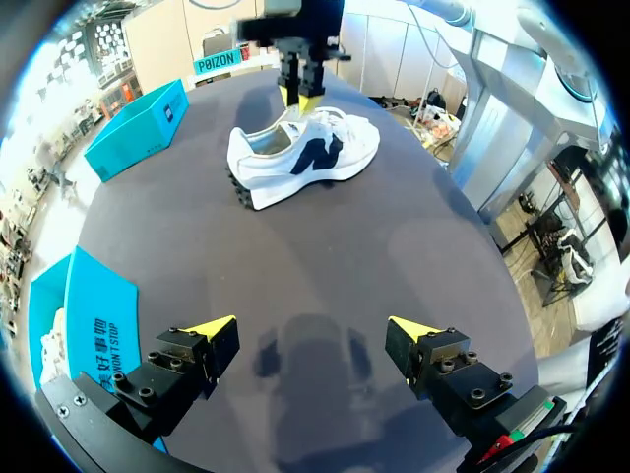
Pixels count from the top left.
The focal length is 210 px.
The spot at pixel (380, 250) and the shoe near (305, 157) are 17.2 centimetres apart.
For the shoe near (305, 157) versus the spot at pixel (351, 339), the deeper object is the shoe near (305, 157).
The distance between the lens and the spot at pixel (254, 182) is 28.4 centimetres.
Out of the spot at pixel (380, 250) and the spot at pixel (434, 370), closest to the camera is the spot at pixel (434, 370).
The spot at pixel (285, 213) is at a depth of 31.6 centimetres.
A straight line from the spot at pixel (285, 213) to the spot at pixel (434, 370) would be 28.9 centimetres long.
